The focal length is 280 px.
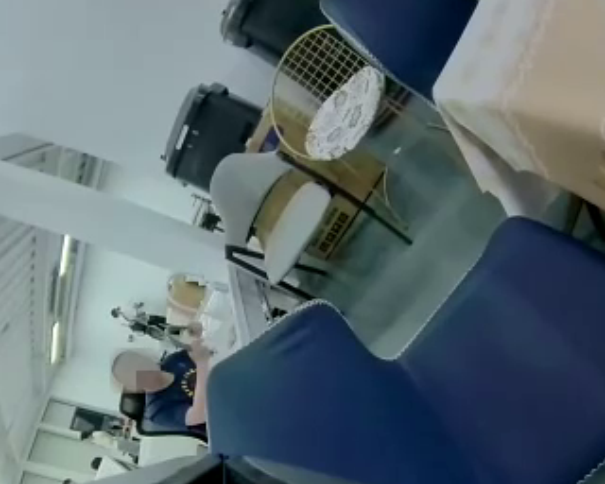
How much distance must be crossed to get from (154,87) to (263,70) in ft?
2.58

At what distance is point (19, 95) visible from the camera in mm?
1493

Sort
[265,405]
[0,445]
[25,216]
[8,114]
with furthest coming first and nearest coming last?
[0,445], [8,114], [25,216], [265,405]

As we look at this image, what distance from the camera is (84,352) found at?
3471 mm

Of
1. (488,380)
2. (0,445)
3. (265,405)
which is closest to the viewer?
(265,405)

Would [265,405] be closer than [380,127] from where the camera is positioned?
Yes

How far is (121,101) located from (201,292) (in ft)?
11.57

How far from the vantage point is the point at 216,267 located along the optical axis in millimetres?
1569

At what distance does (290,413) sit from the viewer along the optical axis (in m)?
0.34

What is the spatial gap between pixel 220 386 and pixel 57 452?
5017 millimetres

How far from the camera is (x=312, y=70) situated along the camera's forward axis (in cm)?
162.8

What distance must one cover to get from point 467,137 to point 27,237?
4024 mm

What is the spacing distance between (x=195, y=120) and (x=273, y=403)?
57.79 inches

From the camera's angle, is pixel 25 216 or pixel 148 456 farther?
pixel 148 456

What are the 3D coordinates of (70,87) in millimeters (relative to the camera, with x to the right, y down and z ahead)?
(-1572, -1257, 1635)

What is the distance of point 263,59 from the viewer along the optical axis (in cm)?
162.4

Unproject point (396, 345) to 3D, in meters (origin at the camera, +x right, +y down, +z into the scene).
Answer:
(0.373, 0.377, 1.064)

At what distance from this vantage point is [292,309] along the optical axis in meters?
1.86

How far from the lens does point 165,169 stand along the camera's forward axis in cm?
149.5

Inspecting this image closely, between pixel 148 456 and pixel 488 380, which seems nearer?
pixel 488 380

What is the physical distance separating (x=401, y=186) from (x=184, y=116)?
1120 millimetres

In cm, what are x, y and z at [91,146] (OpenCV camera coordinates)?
(-155.9, -84.0, 186.4)

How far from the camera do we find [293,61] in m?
1.59
